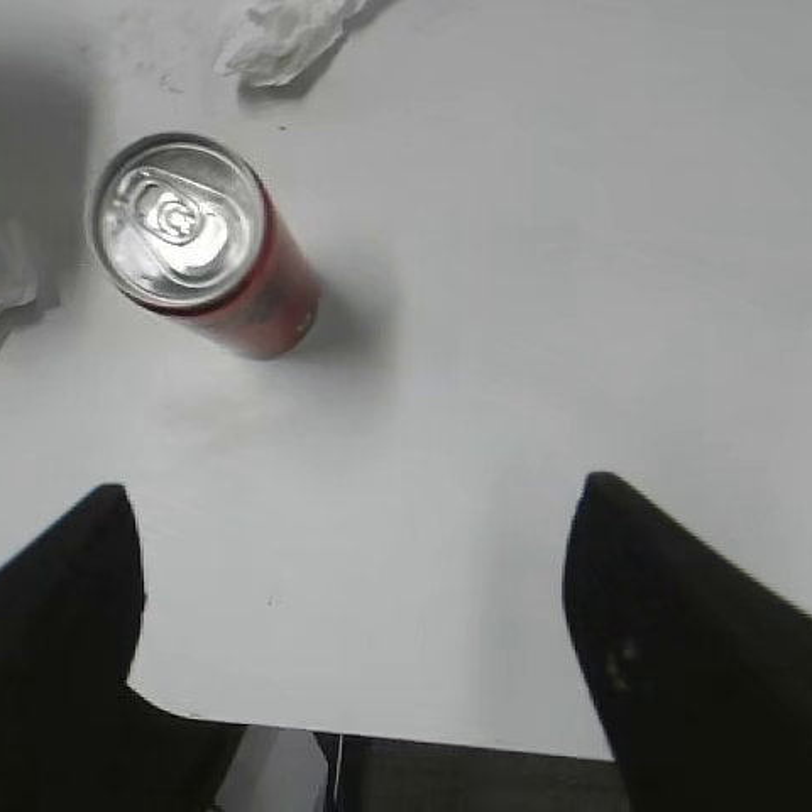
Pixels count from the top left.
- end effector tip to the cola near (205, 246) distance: 6 inches
